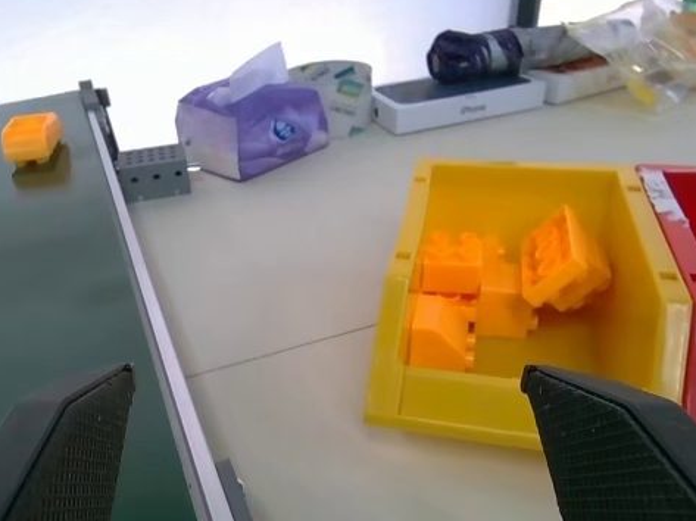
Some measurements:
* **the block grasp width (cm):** 4.4
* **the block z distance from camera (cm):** 42.6
